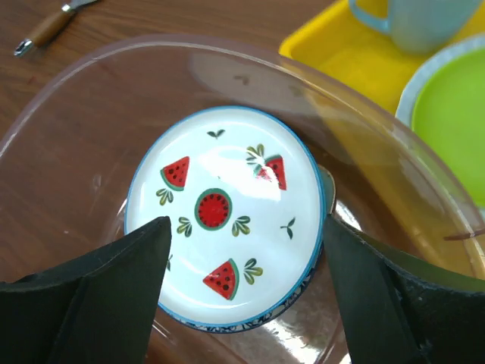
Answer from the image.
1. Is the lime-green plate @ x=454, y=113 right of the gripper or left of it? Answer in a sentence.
With the gripper as reference, the lime-green plate @ x=454, y=113 sits to the right.
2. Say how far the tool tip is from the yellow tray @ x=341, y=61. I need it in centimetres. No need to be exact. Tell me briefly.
The yellow tray @ x=341, y=61 sits 28 centimetres from the gripper's fingertips.
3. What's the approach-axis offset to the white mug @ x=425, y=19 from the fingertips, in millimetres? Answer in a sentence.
In the gripper's forward direction, the gap from the tips to the white mug @ x=425, y=19 measures 199 millimetres.
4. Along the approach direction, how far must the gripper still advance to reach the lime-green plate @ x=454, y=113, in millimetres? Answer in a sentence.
The axial distance from the jaws to the lime-green plate @ x=454, y=113 is 144 millimetres.
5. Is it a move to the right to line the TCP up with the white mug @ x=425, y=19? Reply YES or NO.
YES
